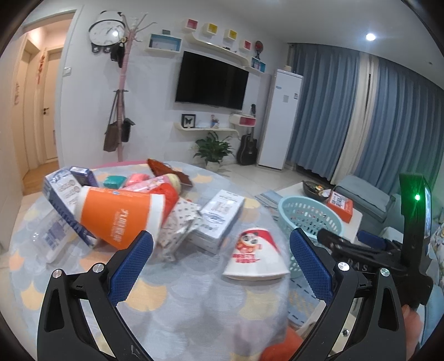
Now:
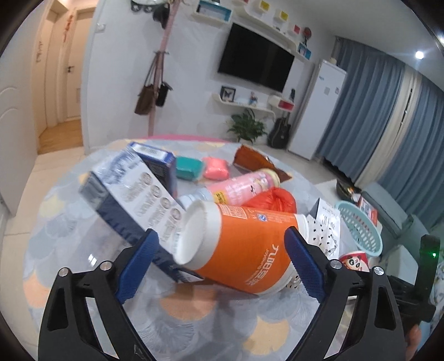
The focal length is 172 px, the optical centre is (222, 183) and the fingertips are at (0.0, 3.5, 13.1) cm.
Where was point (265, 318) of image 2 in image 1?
[145, 280]
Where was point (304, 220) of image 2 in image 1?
[161, 197]
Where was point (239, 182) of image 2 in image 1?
[138, 184]
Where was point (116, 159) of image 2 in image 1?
[56, 172]
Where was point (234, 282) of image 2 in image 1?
[105, 237]
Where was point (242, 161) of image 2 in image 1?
[158, 173]
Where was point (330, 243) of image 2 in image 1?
[189, 216]
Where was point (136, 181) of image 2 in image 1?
[66, 183]
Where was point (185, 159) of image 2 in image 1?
[115, 176]
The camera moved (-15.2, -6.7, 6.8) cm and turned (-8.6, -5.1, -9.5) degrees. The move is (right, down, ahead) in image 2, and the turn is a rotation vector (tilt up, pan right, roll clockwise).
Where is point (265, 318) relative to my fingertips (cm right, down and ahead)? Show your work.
In image 1: (145, 280)
Lens distortion: too large to triangulate
Depth: about 14.3 cm
Right of the camera: about 4.8 cm
Down from the camera: about 15.0 cm
From the fingertips = (right, down, depth) - fingertips = (4.8, 15.0, 14.3) - (0.0, 3.5, 13.1) = (4.8, 11.5, 1.2) cm
If I closed now, would that point be between the fingertips? no
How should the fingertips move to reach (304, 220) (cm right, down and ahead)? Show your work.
In image 1: (161, 197)
Lens distortion: too large to triangulate
Depth: about 16.5 cm
Right of the camera: about 8.7 cm
Down from the camera: about 3.9 cm
From the fingertips = (right, down, depth) - fingertips = (8.7, 3.9, 16.5) - (0.0, 3.5, 13.1) = (8.7, 0.4, 3.4) cm
If I closed now, would that point be between the fingertips? no
